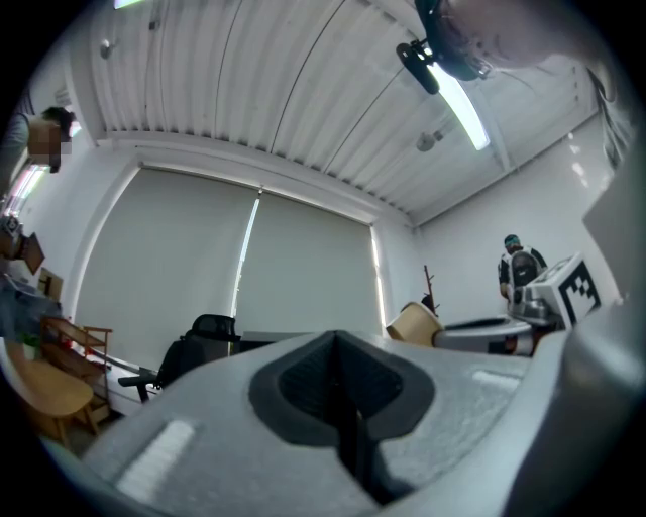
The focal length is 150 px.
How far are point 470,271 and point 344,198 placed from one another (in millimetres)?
2223

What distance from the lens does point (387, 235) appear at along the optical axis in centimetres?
223.4

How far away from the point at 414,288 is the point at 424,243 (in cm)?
96.9

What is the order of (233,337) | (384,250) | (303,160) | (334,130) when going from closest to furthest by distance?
(233,337) → (334,130) → (303,160) → (384,250)

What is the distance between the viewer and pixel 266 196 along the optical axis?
1.667 m

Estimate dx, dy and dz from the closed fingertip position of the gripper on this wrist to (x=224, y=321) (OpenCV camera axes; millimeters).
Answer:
(-738, 397, 773)

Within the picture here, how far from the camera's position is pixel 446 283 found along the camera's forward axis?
2.133 m

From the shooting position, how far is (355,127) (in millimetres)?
1293

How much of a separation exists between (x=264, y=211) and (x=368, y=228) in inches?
61.29

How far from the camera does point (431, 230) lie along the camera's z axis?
2.509m

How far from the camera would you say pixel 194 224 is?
1181 millimetres

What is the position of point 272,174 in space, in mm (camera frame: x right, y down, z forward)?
(-675, -967, 1580)

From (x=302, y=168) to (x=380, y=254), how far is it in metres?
1.589

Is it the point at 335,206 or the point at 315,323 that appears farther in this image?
the point at 335,206

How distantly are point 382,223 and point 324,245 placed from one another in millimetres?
1053

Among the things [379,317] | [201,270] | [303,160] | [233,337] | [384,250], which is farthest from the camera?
[384,250]

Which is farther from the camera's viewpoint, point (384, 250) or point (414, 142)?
point (384, 250)

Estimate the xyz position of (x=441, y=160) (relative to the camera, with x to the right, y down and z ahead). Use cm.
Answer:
(148.8, -129.4, 154.4)

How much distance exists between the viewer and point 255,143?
140.5cm

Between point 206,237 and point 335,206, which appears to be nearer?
point 206,237

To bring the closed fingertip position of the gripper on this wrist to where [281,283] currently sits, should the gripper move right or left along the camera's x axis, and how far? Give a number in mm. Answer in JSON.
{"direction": "left", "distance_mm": 487}

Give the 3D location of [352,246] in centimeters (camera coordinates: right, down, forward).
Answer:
(31.4, -13.7, 205.4)

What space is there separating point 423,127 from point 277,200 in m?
1.886

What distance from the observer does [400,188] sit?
2.085 meters

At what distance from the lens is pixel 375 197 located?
7.432 feet

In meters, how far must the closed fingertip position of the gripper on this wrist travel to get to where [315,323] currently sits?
1.506

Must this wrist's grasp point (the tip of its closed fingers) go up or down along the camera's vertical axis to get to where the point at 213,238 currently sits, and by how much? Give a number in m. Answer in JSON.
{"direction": "up", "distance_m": 0.228}
